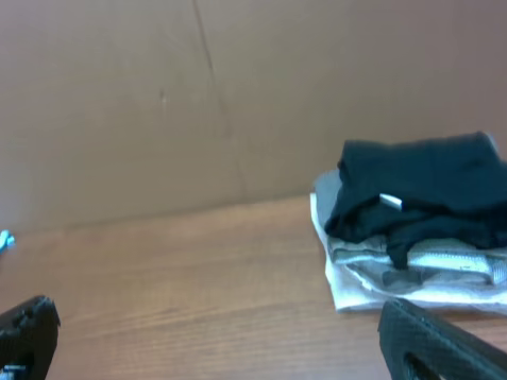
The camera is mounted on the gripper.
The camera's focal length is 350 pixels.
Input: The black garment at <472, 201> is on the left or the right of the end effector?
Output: Right
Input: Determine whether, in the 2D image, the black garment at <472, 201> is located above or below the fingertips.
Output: Above
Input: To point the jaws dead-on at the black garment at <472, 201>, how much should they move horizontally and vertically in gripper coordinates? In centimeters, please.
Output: Right by 27 cm and down by 9 cm
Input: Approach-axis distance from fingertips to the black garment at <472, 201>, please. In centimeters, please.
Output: 26 cm
